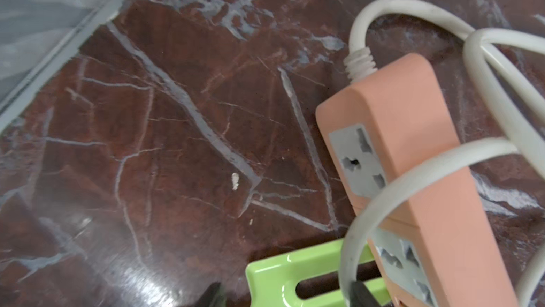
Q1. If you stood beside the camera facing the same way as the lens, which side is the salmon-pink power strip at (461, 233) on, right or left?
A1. right

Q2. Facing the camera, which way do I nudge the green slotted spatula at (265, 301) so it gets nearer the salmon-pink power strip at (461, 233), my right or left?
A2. left

